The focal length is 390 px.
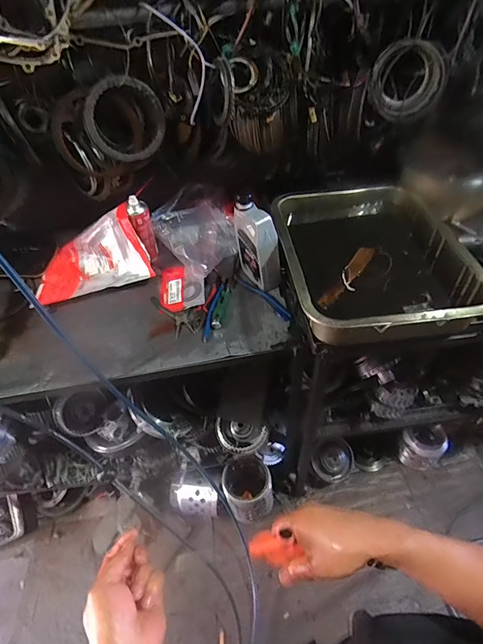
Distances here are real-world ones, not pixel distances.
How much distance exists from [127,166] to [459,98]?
833 mm

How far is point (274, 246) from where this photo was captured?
88.1 centimetres

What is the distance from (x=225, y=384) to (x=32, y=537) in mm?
998

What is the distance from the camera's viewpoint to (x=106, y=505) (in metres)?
1.414

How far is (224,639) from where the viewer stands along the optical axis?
1162mm

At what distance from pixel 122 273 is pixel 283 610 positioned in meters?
1.128

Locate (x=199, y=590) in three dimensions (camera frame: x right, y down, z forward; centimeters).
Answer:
(-13.3, 84.3, 121.7)

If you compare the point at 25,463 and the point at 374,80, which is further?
the point at 25,463

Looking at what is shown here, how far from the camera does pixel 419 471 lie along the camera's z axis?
4.644 feet

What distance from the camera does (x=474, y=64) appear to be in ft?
2.911

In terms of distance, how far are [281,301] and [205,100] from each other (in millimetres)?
495

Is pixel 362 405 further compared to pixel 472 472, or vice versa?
pixel 472 472

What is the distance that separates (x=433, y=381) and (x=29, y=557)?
1.449 metres

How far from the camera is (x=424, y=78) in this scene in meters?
0.862

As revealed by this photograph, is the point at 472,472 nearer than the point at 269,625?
No

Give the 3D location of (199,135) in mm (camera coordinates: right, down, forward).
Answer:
(-101, -451, 937)

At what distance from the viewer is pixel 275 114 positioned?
857 mm

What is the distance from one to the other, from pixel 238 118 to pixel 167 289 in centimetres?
43.4

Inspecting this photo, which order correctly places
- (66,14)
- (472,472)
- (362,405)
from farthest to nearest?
(472,472) → (362,405) → (66,14)

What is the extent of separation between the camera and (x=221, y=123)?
87.7cm

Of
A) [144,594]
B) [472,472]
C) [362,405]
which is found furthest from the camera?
[472,472]

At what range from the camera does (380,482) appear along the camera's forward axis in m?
1.408

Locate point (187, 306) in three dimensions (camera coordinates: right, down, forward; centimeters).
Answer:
(-13.2, -3.9, 95.9)
